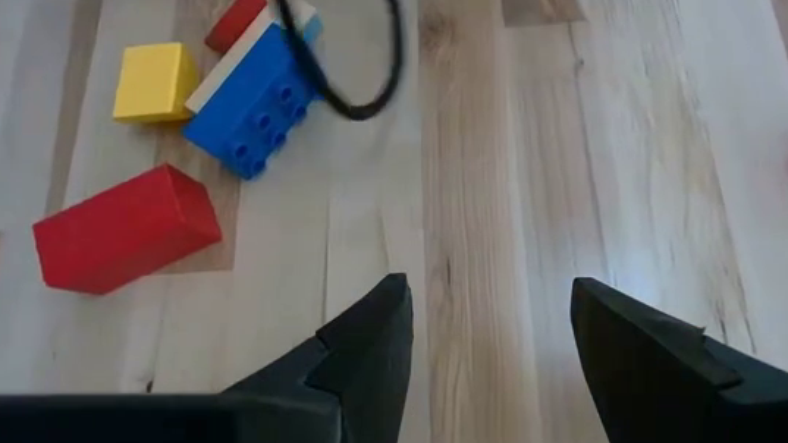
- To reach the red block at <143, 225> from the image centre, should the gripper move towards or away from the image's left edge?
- Towards
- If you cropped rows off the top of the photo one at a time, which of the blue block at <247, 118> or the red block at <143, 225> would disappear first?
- The blue block
